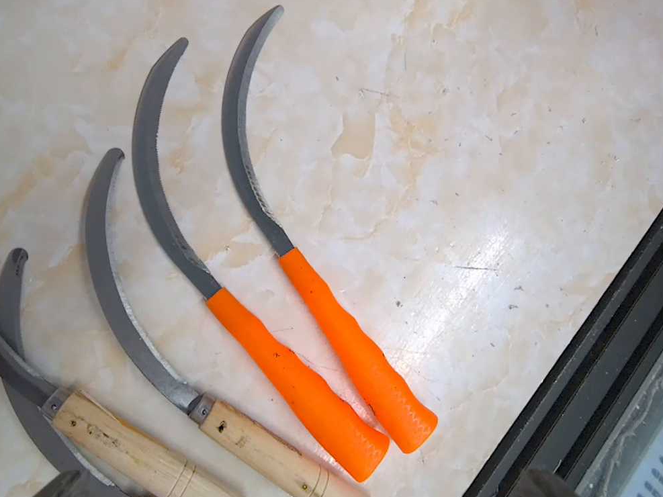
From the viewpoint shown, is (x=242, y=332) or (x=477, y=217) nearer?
(x=242, y=332)

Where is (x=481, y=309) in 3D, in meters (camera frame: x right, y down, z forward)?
(0.108, 0.041, 0.336)

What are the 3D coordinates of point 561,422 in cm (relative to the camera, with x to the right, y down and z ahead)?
(16.6, 11.8, 34.2)

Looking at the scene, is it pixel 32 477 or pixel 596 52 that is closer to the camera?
pixel 32 477

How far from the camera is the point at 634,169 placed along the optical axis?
0.380 meters

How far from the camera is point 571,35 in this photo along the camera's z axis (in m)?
0.376

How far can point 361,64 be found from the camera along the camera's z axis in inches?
12.94

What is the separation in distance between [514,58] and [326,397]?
11.00 inches

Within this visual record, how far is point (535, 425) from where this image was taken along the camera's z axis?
0.336m

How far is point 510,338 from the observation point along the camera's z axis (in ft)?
1.115

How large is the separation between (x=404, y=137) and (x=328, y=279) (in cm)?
11.2

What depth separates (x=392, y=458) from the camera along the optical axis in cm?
31.1

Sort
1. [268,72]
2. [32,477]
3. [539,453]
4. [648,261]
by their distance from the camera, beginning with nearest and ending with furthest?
[32,477], [268,72], [539,453], [648,261]

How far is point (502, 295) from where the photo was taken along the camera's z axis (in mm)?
341

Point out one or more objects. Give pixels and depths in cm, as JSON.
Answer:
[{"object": "worktop", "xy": [487, 136], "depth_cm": 34.9}]

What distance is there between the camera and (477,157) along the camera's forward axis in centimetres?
34.6

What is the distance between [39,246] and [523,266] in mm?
332

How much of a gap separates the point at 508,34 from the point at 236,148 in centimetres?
23.0
